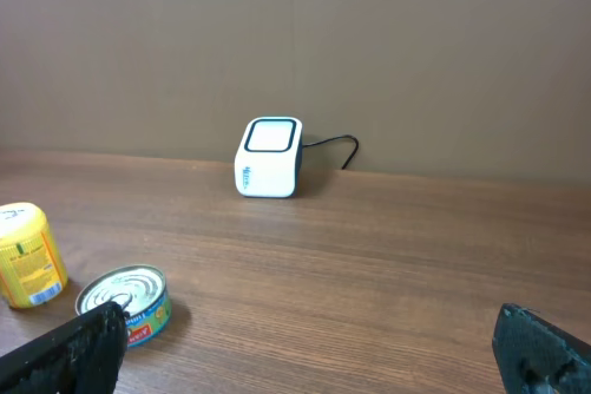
Wedging a spacer between the tin can at (131, 287) and the yellow can at (11, 232), should it be placed just left or right of the yellow can at (11, 232) in the image?
Right.
Suppose the camera faces due south. Is the yellow can at (11, 232) on the west or east side of the tin can at (131, 287)?
East.
